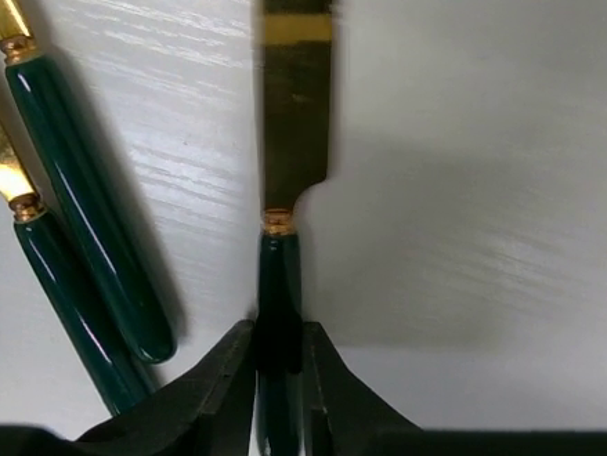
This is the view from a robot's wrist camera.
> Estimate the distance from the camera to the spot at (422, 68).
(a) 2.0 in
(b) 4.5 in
(b) 4.5 in
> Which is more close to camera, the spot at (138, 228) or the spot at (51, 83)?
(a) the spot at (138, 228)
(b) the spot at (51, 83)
(b) the spot at (51, 83)
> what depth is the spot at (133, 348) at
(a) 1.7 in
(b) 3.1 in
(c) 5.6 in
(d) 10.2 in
(c) 5.6 in
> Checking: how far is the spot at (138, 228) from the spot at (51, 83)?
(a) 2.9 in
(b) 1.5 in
(b) 1.5 in
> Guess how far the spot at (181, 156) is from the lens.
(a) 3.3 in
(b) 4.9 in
(b) 4.9 in
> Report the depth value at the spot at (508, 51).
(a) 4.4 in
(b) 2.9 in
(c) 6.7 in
(a) 4.4 in
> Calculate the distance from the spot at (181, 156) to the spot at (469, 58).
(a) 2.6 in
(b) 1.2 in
(a) 2.6 in
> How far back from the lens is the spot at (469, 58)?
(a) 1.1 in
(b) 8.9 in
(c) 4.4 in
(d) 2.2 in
(c) 4.4 in
